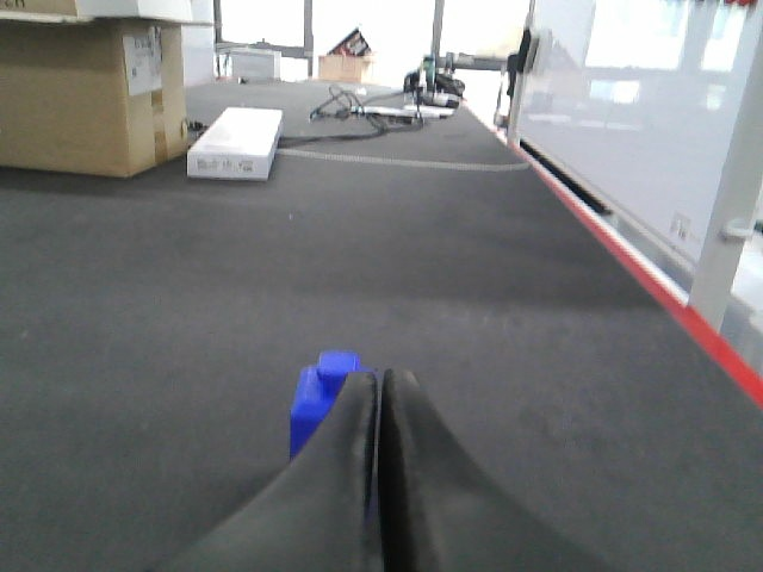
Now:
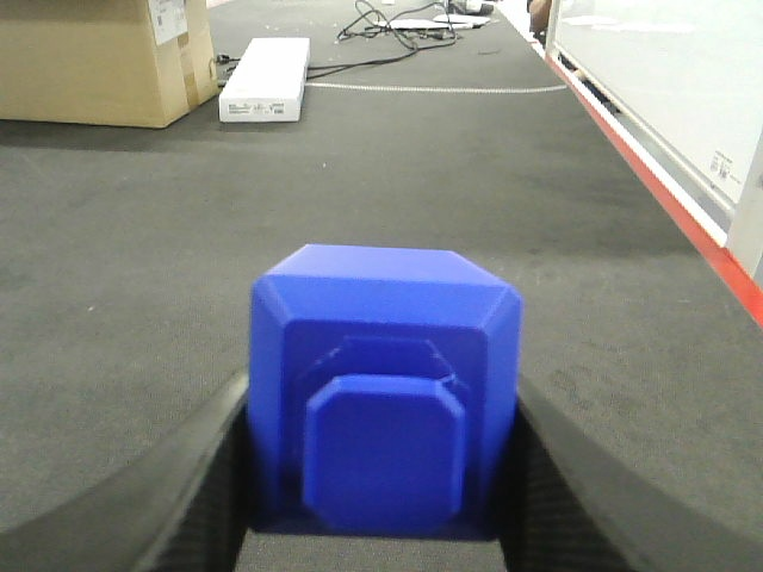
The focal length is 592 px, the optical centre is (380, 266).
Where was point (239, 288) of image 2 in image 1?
[190, 322]
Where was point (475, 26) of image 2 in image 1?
[441, 116]
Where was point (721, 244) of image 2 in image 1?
[685, 300]
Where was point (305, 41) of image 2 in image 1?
[278, 112]
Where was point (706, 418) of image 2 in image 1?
[683, 459]
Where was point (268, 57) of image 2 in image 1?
[241, 123]
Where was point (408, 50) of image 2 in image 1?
[377, 130]
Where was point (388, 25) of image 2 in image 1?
[359, 110]
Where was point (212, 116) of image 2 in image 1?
[180, 171]
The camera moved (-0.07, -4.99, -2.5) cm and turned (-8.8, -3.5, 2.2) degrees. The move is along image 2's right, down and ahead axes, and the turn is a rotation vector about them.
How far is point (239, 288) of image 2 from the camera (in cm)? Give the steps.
Same point in image 1: (190, 322)
Lens distortion: small
Corrected for the turn = (190, 322) rotated by (8.8, 3.5, -2.2) degrees = (230, 237)
Shift in y = 237 − 288 = -51 px
Pixels from centre = 237 − 266 = -29 px
Depth = (focal length × move down − pixels from centre × move ahead) ÷ shift = (592 × (-4.99) − (-29) × (-2.5)) ÷ (-51) = (-2954.08 − 72.5) ÷ (-51) = -3026.58 ÷ (-51) = 59.3 cm
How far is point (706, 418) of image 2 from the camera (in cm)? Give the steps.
Same point in image 1: (683, 459)
Lens distortion: small
Corrected for the turn = (683, 459) rotated by (8.8, 3.5, -2.2) degrees = (724, 355)
Shift in y = 355 − 418 = -63 px
Pixels from centre = 355 − 266 = 89 px
Depth = (focal length × move down − pixels from centre × move ahead) ÷ shift = (592 × (-4.99) − 89 × (-2.5)) ÷ (-63) = (-2954.08 − (-222.5)) ÷ (-63) = -2731.58 ÷ (-63) = 43.4 cm
